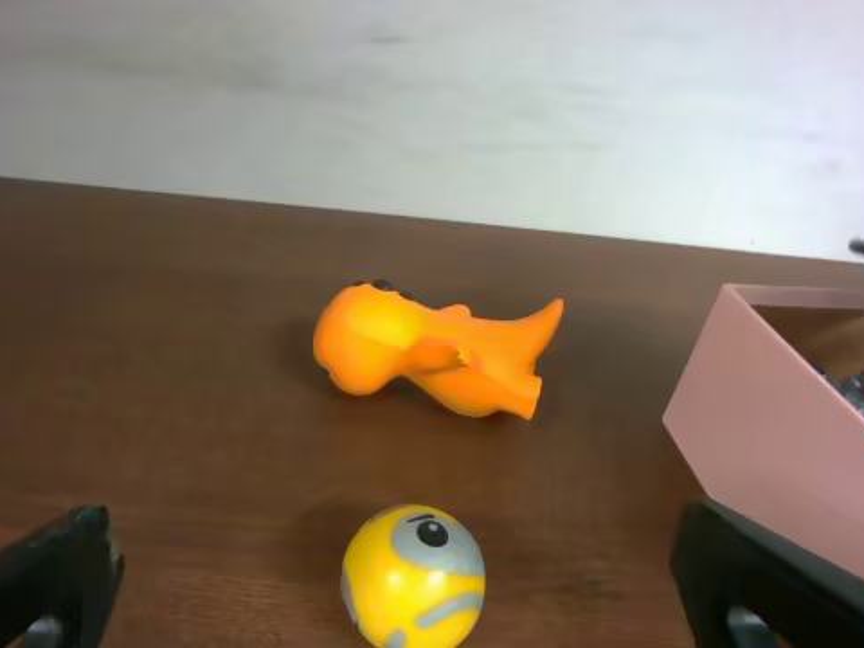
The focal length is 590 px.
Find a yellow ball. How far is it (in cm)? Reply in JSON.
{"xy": [413, 575], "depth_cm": 21.0}
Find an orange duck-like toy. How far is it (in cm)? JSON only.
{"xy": [436, 348], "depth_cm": 32.9}
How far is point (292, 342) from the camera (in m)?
0.41
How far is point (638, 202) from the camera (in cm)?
60.2
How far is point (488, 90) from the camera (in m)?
0.55
